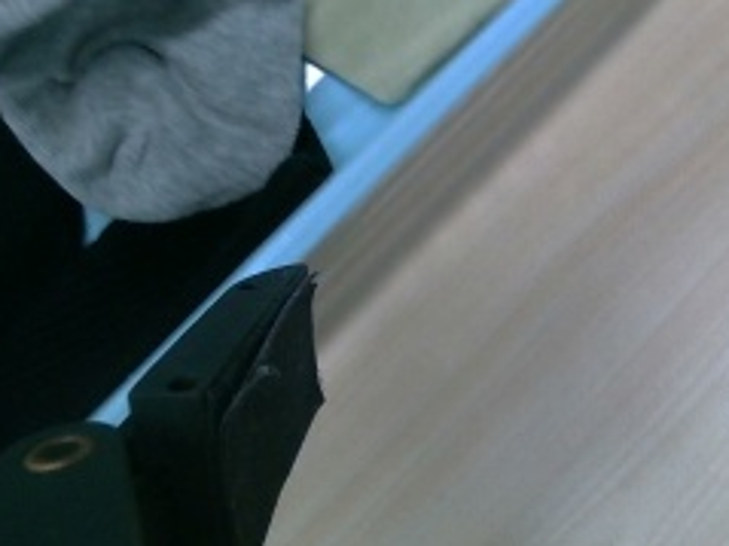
The real-world distance between pixel [474, 520] and pixel [309, 126] is approximately 0.13 m.
The camera sees pixel [513, 224] at a depth of 0.20 m.
The camera sees pixel [99, 376] at a depth of 0.18 m.
The camera depth at pixel [651, 413] is 0.20 m.
The Euclidean distance from pixel [459, 193] to pixel [306, 477] measures 0.10 m.
The z-distance from the camera to pixel [474, 520] is 0.20 m.
